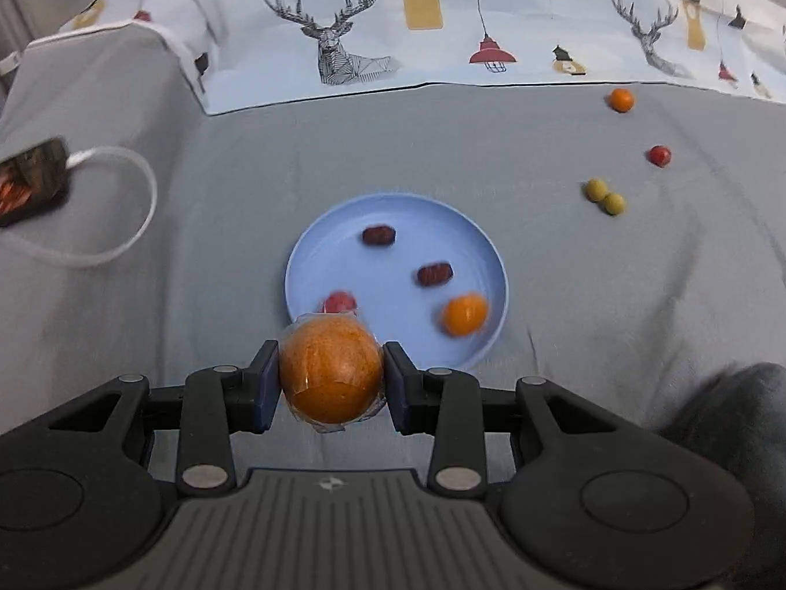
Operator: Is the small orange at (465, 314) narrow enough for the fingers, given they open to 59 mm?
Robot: Yes.
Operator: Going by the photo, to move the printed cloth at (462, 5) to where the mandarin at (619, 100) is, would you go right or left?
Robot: right
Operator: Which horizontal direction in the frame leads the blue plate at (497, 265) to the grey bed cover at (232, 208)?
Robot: left
